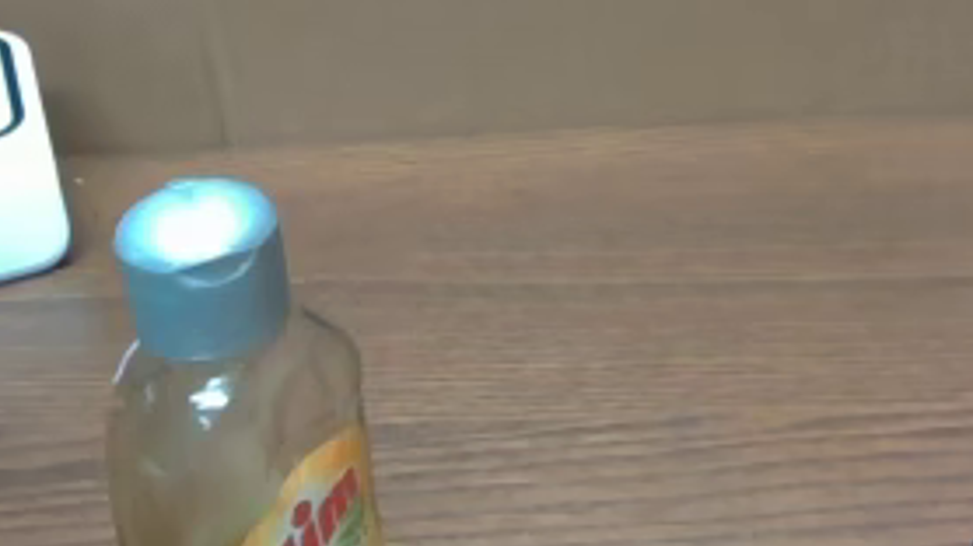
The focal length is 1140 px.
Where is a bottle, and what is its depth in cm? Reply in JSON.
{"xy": [250, 526], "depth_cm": 22.0}
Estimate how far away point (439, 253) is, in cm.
52.4
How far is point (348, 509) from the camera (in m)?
0.23
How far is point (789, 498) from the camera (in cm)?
35.8
